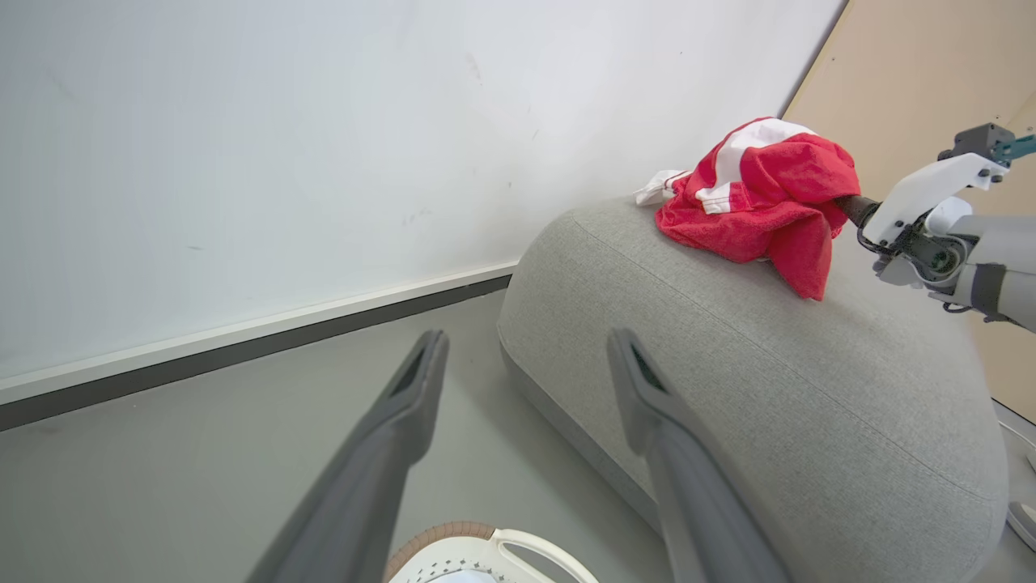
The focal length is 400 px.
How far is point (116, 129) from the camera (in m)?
0.340
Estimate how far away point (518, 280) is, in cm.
54.7
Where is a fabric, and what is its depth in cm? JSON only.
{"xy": [749, 211], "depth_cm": 42.2}
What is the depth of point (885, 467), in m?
0.319
